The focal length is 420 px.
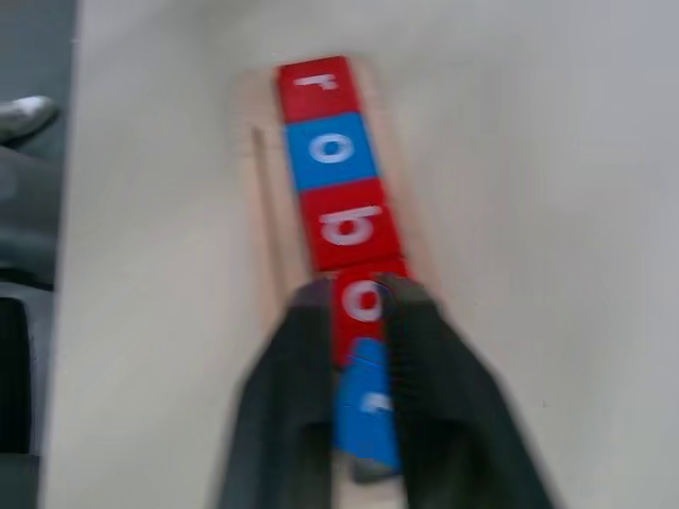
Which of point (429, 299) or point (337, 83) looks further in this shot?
point (337, 83)

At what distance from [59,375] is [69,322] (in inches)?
0.74

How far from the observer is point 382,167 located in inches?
6.40

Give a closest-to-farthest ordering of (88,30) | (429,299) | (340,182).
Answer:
(429,299) < (340,182) < (88,30)

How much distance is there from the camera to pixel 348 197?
14.3cm

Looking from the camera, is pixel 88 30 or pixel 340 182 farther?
pixel 88 30

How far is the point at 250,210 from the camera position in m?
0.154

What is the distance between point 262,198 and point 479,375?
0.350ft

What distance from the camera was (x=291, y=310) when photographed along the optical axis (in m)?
0.080

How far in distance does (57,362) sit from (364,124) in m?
0.140

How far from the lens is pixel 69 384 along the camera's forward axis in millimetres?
143

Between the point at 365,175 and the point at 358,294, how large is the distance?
0.151ft

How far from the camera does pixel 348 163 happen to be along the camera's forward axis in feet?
0.490

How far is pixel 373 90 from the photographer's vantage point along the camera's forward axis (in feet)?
0.578

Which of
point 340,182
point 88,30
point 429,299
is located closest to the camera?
point 429,299

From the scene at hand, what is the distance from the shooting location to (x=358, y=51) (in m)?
0.188

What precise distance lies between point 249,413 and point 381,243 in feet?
0.271

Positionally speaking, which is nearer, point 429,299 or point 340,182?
point 429,299

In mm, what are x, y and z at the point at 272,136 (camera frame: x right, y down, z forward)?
(-24, -47, 165)

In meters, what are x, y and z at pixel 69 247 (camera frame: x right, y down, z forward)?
(-0.103, -0.003, 0.164)

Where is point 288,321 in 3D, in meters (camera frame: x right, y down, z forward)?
(-0.008, 0.012, 0.077)

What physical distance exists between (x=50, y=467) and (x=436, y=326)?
13.4 centimetres

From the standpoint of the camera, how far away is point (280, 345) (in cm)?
7.2
